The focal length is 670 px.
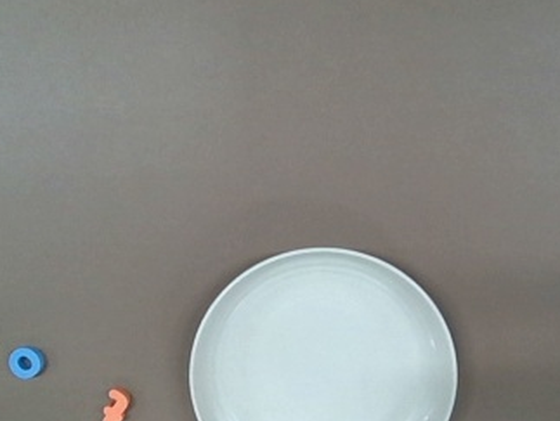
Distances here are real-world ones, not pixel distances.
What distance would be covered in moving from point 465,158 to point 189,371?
0.865 ft

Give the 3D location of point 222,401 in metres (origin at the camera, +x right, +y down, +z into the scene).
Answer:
(-0.044, 0.148, 0.509)

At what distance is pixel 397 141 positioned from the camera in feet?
1.617

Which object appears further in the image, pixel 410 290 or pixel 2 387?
pixel 2 387

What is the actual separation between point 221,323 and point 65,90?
0.204 m

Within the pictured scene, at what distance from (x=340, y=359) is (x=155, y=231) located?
0.561ft

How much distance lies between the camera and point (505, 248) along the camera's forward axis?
494mm

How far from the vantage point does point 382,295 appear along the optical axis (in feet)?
1.632

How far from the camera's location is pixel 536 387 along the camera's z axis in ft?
1.640

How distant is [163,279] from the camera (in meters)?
0.513

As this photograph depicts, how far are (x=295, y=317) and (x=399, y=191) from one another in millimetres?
123

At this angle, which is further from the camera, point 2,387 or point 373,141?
point 2,387

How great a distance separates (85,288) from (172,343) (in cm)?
7.8

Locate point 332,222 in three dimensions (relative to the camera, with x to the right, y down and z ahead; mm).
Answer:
(39, 10, 501)

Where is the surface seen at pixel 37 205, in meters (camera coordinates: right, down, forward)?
(-0.182, -0.003, 0.514)

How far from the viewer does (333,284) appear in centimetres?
50.1

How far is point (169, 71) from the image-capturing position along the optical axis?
19.68 inches

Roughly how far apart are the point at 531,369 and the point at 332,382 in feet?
0.507

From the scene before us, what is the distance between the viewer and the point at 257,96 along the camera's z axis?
0.497 metres

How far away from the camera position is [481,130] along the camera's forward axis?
48.8 centimetres

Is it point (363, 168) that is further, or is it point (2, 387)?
point (2, 387)
